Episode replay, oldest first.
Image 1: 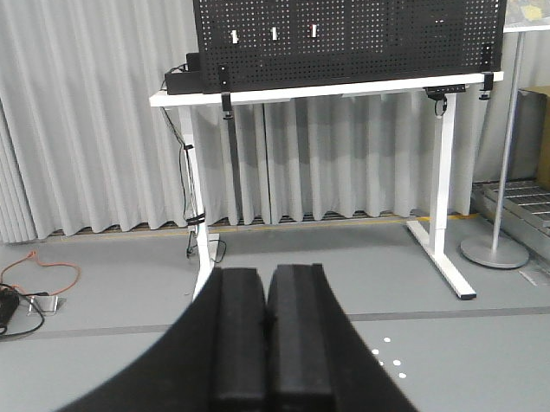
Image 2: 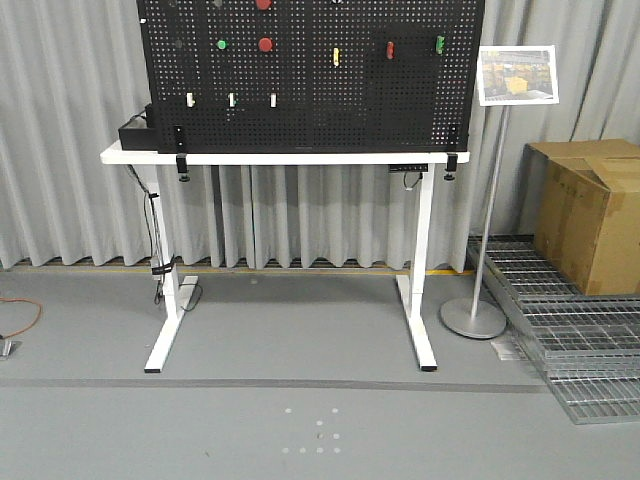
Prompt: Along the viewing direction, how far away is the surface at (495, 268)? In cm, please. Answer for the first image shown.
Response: 184 cm

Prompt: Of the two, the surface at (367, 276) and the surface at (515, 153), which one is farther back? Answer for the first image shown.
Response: the surface at (515, 153)

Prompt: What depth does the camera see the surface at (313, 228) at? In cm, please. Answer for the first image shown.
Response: 232 cm

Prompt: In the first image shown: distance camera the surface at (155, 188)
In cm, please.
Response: 230 cm

